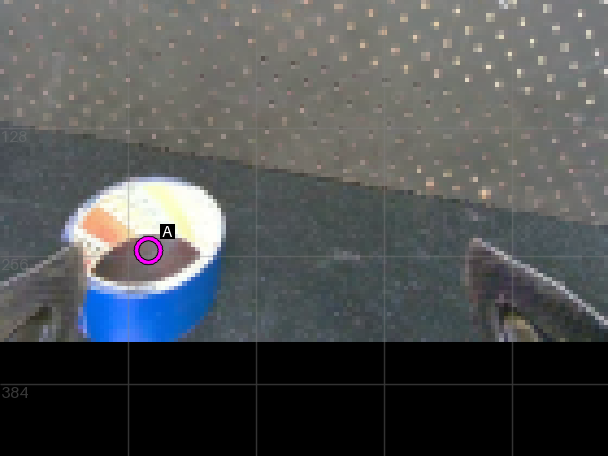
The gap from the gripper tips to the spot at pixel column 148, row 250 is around 21.2 centimetres.
